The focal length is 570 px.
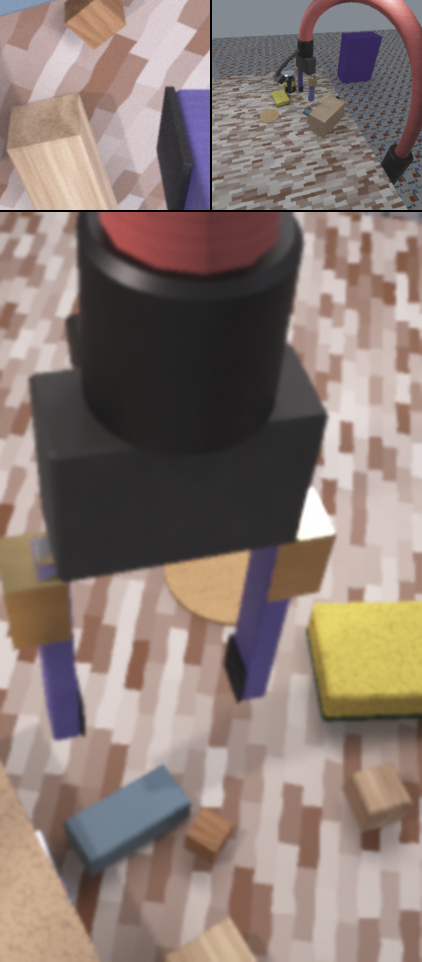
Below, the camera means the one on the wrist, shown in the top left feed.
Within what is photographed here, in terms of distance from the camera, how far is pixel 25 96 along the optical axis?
298 mm

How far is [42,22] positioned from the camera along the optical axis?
0.883ft

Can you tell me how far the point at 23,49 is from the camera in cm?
27.9

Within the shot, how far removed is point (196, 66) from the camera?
0.957 ft

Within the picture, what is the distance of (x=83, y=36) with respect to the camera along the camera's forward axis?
0.253 metres

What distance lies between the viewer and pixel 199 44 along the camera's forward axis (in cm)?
28.3
